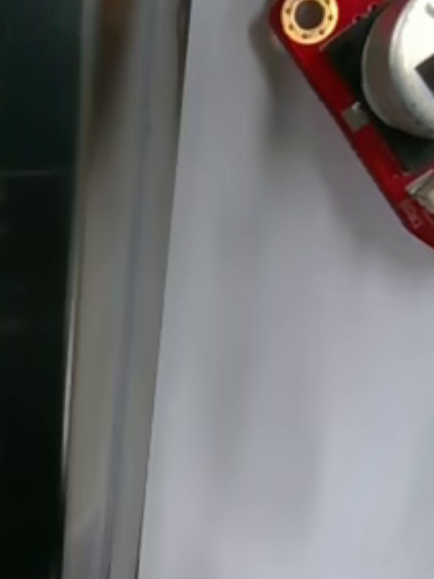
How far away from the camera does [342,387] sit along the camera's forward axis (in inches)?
4.37

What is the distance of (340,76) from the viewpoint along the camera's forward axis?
0.090m

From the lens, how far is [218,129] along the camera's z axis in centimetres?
9.7

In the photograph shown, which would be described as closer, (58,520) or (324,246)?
(58,520)

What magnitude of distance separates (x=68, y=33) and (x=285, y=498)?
0.246 feet

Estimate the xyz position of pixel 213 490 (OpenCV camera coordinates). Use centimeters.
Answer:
(-0.1, 2.8, 11.4)

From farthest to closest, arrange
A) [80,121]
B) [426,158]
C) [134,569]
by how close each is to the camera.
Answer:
[134,569], [426,158], [80,121]

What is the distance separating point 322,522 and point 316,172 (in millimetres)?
51

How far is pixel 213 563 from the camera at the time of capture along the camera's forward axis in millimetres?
118

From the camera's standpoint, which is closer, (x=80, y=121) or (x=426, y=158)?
(x=80, y=121)

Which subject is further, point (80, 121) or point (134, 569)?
point (134, 569)

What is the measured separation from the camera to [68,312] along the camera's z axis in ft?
0.236

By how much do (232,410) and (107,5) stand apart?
0.061m

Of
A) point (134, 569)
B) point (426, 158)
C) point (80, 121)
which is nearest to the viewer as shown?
point (80, 121)

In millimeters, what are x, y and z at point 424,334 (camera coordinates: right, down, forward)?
(27, 6, 110)

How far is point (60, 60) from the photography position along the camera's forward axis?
0.065 metres

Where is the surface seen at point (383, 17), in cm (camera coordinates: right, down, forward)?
(1.5, -2.5, 7.7)

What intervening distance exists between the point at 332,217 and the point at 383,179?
0.012m

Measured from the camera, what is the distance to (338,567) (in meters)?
0.121

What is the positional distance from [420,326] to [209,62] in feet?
0.145

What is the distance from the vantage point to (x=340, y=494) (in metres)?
0.117

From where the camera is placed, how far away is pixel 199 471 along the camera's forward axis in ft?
0.370

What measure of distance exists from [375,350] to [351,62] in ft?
0.128
